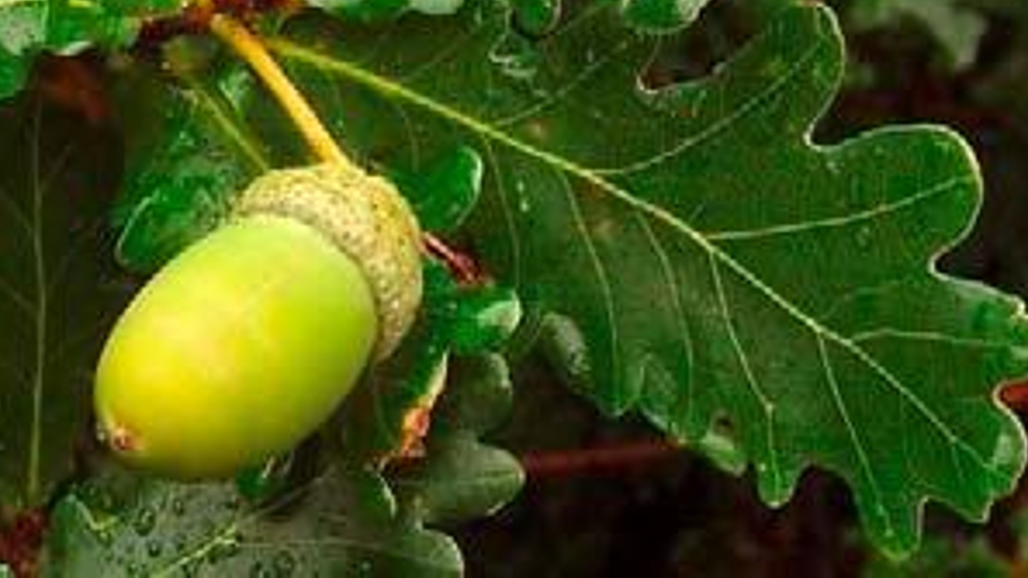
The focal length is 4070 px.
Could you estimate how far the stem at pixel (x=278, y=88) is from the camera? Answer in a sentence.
In camera coordinates, the stem at pixel (x=278, y=88) has a depth of 34.5 cm.
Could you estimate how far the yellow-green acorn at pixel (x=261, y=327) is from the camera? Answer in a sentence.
In camera coordinates, the yellow-green acorn at pixel (x=261, y=327) has a depth of 31.4 cm.
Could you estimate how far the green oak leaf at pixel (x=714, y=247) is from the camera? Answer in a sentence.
In camera coordinates, the green oak leaf at pixel (x=714, y=247) has a depth of 34.6 cm.
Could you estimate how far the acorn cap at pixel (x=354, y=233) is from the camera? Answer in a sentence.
In camera coordinates, the acorn cap at pixel (x=354, y=233) has a depth of 32.5 cm.
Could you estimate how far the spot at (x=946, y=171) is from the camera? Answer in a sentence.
In camera coordinates, the spot at (x=946, y=171) has a depth of 33.9 cm.
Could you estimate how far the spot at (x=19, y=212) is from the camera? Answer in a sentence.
In camera coordinates, the spot at (x=19, y=212) has a depth of 37.2 cm.
